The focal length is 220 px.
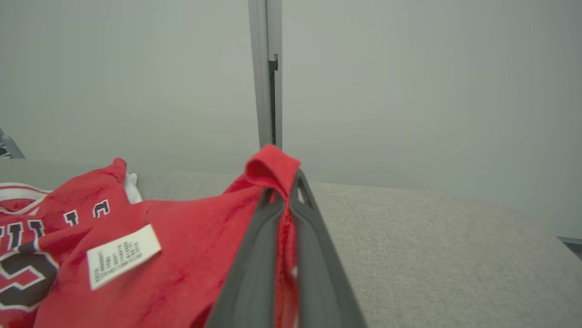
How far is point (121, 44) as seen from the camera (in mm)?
515

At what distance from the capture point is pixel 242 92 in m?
0.535

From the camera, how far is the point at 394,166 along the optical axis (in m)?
0.574

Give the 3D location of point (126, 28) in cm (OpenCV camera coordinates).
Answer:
(-37.2, -30.4, 49.3)

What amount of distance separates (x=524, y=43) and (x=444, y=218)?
0.400 meters

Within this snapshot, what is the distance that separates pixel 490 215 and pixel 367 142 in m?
0.303

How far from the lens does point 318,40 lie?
45.2 centimetres

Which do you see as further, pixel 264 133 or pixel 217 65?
pixel 264 133

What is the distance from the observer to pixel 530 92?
16.87 inches

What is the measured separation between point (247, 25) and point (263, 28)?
0.109 ft

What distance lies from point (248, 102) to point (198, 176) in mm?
255

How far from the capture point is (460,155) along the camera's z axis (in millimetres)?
529

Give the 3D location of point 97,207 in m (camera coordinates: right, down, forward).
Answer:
(-0.202, 0.048, 0.229)

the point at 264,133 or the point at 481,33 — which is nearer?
the point at 481,33

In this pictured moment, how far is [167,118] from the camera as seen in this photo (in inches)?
23.75

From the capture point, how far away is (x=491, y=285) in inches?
7.82

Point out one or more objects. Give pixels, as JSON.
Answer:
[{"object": "red cloth", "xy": [182, 255]}]

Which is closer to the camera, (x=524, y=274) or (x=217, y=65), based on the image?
(x=524, y=274)
